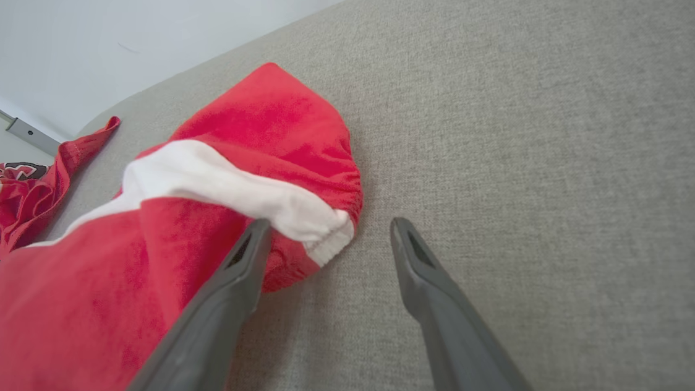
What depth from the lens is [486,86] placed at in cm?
13.8

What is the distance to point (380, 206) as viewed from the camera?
130mm

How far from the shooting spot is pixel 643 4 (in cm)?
12.8

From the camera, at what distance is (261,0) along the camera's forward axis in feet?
1.429

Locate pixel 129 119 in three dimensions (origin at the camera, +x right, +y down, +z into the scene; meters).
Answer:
(-0.251, -0.088, 0.334)

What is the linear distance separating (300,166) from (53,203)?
31.2 centimetres

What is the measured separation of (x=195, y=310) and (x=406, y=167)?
97 millimetres

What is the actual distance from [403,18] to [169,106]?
0.237 meters

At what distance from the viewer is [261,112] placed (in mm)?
136

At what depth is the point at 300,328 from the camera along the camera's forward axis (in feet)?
0.395

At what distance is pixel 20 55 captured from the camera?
576 millimetres

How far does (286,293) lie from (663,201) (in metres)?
0.135

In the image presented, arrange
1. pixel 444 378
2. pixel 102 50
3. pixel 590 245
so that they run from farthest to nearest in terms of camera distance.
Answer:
pixel 102 50
pixel 590 245
pixel 444 378

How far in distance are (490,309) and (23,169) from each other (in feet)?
1.647

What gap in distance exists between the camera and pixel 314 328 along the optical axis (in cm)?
11.8

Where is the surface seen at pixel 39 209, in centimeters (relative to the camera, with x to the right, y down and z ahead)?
(-29.8, 1.4, 27.3)

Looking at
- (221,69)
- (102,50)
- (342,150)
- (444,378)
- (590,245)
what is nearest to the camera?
(444,378)

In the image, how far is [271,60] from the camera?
0.819ft

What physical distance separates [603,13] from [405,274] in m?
0.152

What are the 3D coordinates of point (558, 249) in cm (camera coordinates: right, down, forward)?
(6.7, 1.7, 9.7)

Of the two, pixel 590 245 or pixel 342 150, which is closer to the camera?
pixel 590 245

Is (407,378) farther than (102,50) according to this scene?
No
